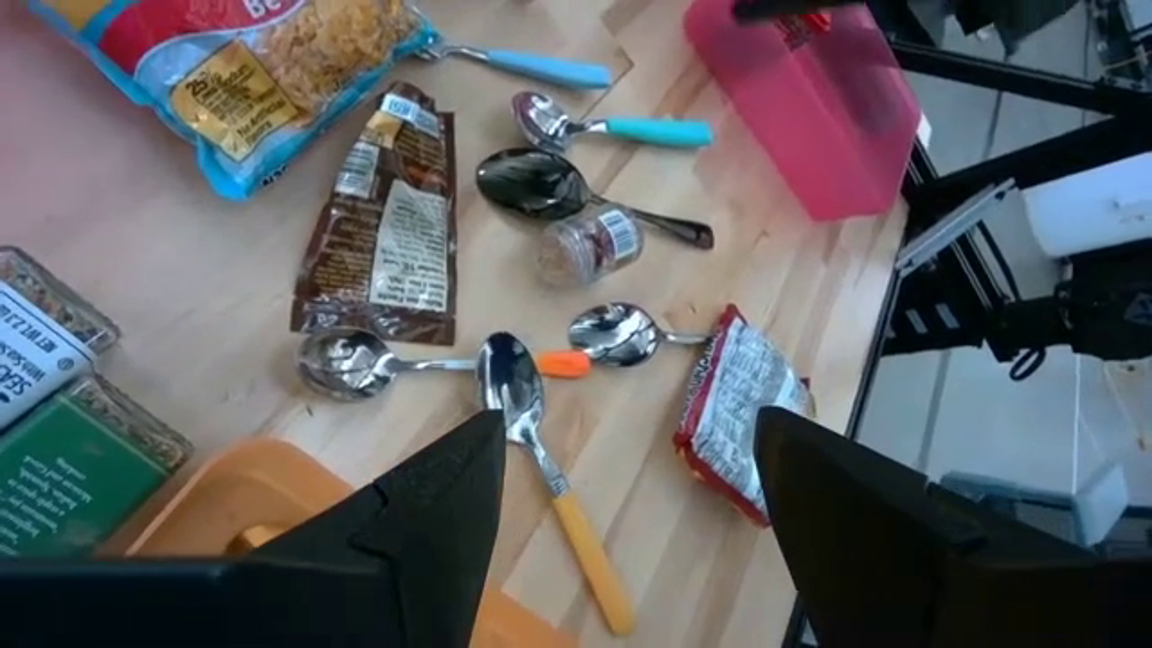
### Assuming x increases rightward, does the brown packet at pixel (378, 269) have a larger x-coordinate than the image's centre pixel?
no

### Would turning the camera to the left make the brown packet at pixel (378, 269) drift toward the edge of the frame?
no

